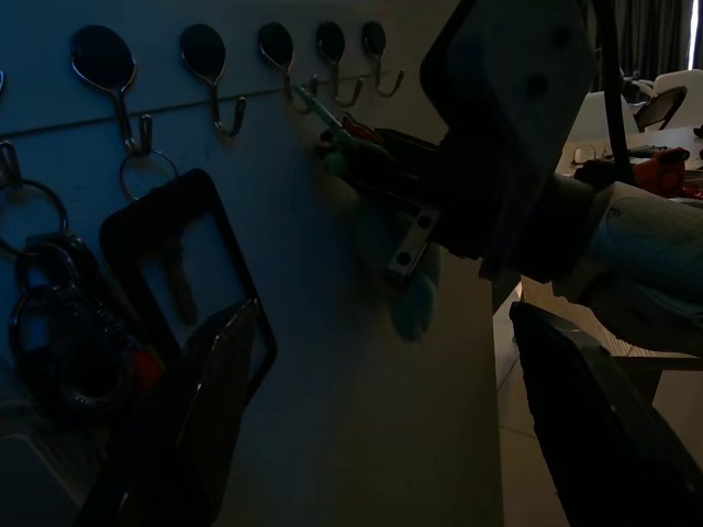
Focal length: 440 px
Okay, the spot at pixel x=246, y=326 versus the hooks near x=203, y=56: which one's closer to the camera?

the spot at pixel x=246, y=326

Is the spot at pixel x=218, y=248 farther from the camera than the spot at pixel x=213, y=484, or is it the other way around?

the spot at pixel x=218, y=248

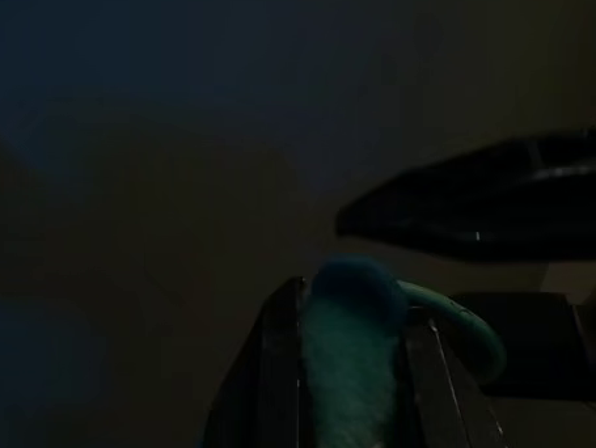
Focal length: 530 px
Okay, the spot at pixel x=363, y=225 versus the fluffy teal keychain near x=346, y=362: which one's closer to the camera?

the fluffy teal keychain near x=346, y=362

